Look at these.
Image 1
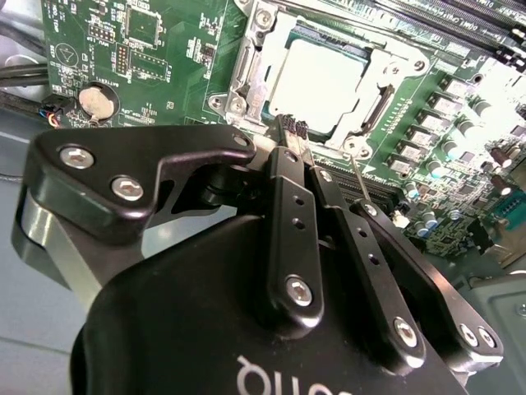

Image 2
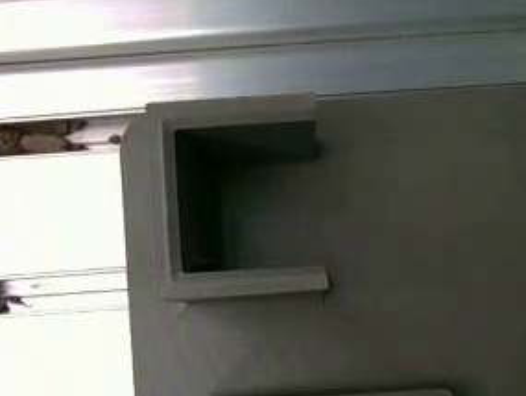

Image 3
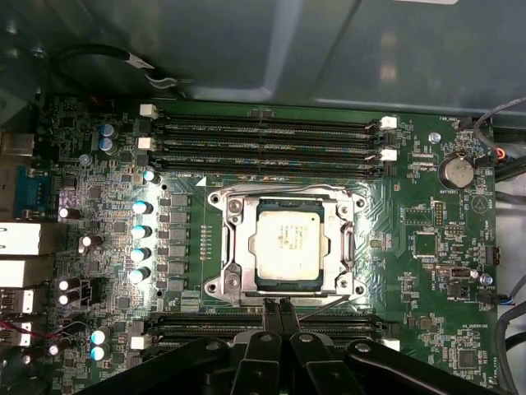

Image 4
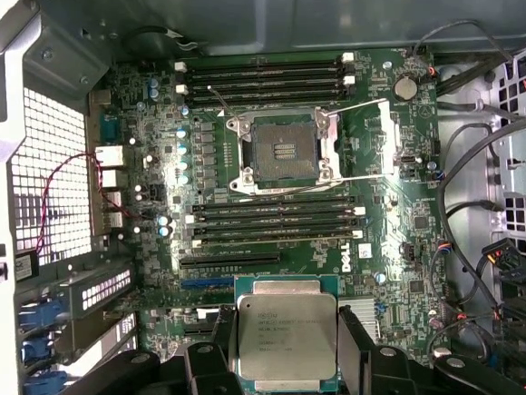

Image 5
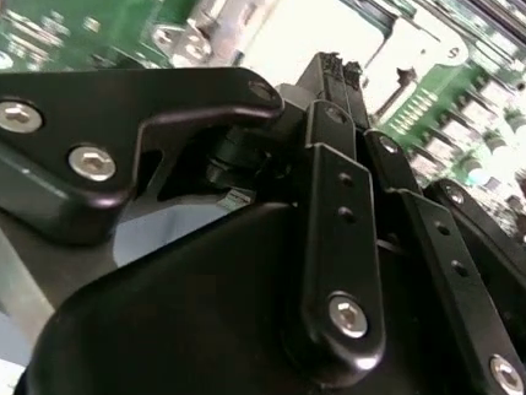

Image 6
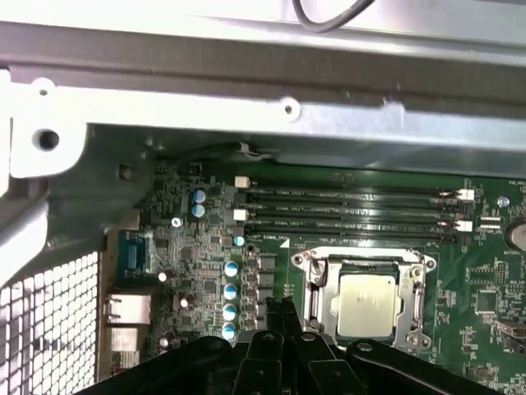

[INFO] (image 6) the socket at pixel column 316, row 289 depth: 22.2cm.
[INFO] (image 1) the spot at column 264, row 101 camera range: 18.2cm.
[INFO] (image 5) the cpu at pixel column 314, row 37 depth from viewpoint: 17.3cm.
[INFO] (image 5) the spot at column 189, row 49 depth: 18.4cm.
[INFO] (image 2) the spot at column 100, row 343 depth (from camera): 18.5cm.
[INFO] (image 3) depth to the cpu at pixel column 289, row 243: 20.4cm.
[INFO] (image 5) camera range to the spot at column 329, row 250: 7.9cm.
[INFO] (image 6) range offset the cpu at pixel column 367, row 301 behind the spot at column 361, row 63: 15.1cm.
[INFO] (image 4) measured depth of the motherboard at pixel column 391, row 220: 32.9cm.
